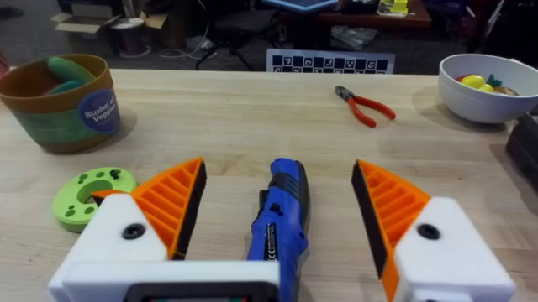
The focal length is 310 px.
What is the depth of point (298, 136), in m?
0.473
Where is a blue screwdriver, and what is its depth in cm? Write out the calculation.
Position in the image: (280, 220)
Edge pixels: (251, 225), (306, 233)
Span in pixels = sqrt((306 - 251)^2 + (233 - 225)^2) = 56 px
Real span: about 5.4 cm
Depth = focal length * real span / span in pixels = 310 * 5.4 / 56 = 29.9 cm
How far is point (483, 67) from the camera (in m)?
0.528
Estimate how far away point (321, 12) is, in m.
1.345
